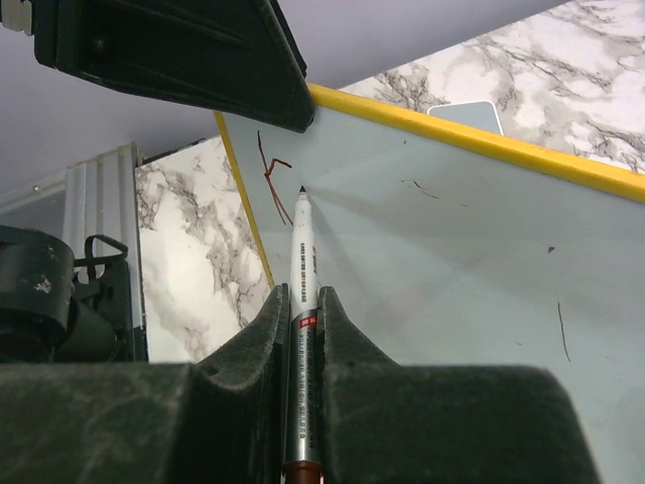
**Question:** Between the spot at pixel 253,215 and the spot at pixel 63,376, which is at greater depth? Return JSON.
**Answer:** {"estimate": "spot at pixel 253,215"}

**Question:** Between the spot at pixel 613,309 and the spot at pixel 430,58, which is at greater depth? Return JSON.
**Answer:** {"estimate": "spot at pixel 430,58"}

**Question:** Between the spot at pixel 49,179 and the spot at pixel 324,253, which is at greater depth? Return JSON.
**Answer:** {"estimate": "spot at pixel 49,179"}

